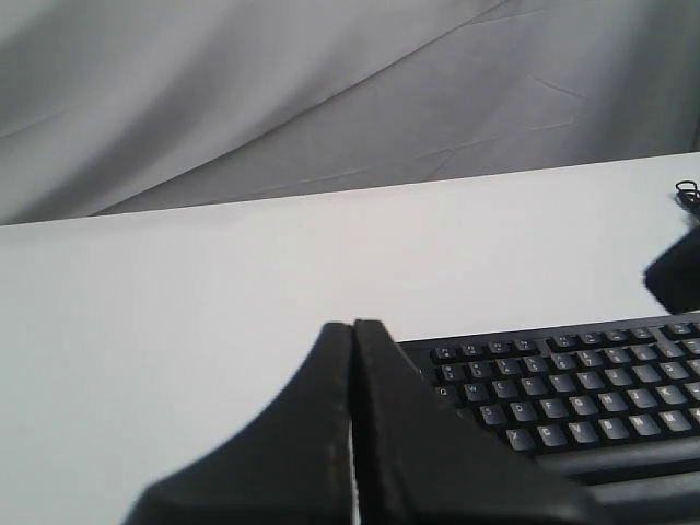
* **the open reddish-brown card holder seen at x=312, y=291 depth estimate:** no open reddish-brown card holder visible
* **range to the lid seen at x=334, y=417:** not in frame
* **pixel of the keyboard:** x=569, y=395
